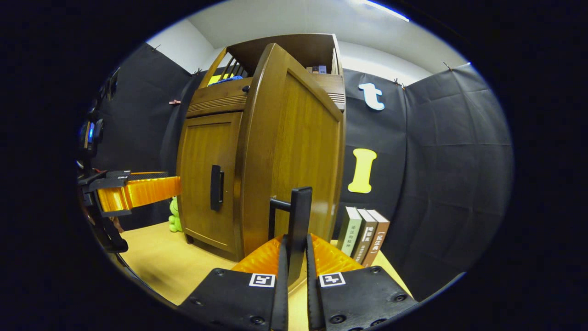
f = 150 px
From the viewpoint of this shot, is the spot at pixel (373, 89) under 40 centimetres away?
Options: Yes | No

No

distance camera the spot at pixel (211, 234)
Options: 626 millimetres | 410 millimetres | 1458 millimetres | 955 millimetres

410 millimetres

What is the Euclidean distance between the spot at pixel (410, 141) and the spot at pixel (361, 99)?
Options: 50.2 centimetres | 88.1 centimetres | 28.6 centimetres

50.2 centimetres

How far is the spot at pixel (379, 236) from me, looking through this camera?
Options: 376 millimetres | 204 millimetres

376 millimetres

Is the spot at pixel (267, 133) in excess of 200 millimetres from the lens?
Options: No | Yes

No

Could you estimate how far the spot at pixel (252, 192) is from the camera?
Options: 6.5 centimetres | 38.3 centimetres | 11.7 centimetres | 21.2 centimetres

11.7 centimetres

